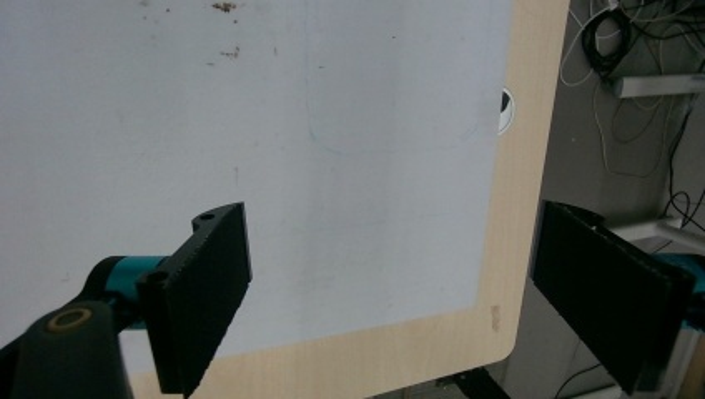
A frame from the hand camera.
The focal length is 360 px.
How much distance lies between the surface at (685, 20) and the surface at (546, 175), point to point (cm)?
71.3 centimetres
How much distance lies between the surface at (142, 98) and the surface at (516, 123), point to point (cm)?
36.5 centimetres
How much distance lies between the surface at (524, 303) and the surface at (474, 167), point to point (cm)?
124.1 centimetres
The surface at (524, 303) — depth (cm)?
140.4 centimetres
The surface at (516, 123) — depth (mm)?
401 millimetres
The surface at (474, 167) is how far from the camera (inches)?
15.0 inches
